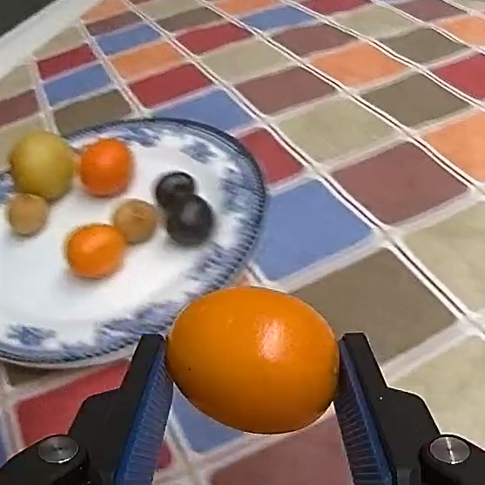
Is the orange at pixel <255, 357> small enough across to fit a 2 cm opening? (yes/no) no
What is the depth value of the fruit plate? 27.7 cm
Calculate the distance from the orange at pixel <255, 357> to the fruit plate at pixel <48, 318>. 21.2 cm
